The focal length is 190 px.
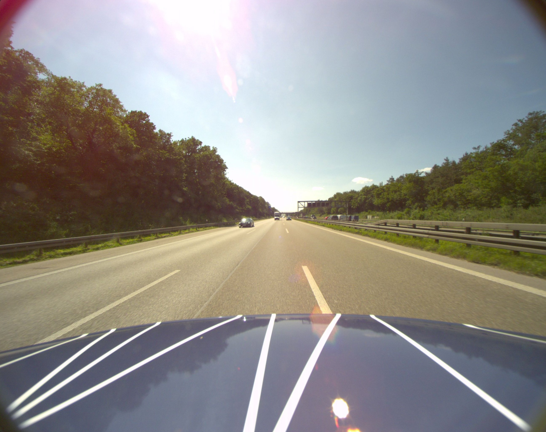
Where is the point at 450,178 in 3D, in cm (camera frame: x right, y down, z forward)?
(4424, -998, 4802)

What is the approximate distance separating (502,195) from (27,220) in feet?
169

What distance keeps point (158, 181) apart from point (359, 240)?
27361 millimetres

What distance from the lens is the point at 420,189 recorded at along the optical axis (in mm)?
46661

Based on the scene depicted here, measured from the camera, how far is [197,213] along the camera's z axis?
38710mm

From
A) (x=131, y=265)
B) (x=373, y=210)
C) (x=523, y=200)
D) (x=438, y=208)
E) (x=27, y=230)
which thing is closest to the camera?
(x=131, y=265)

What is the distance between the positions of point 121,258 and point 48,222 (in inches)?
357

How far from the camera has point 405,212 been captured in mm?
49365

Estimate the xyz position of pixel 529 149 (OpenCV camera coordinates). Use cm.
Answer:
(4106, -1108, 3084)

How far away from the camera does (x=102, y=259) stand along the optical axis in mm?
8454

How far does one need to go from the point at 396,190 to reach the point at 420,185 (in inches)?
383

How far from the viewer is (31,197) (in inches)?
518

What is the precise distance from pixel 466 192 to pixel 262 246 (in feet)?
140

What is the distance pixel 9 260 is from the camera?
9059mm

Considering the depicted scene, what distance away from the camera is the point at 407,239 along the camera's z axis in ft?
32.1

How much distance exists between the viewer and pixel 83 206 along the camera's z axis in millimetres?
17009

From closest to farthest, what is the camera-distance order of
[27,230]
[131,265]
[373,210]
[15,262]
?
[131,265], [15,262], [27,230], [373,210]

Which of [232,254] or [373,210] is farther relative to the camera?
[373,210]

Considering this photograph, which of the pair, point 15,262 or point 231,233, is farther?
point 231,233

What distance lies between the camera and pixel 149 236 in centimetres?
1844

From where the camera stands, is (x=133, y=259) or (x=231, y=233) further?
(x=231, y=233)

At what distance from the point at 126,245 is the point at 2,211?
290 inches

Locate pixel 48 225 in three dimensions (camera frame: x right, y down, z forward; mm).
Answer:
(-14586, 468, 12388)
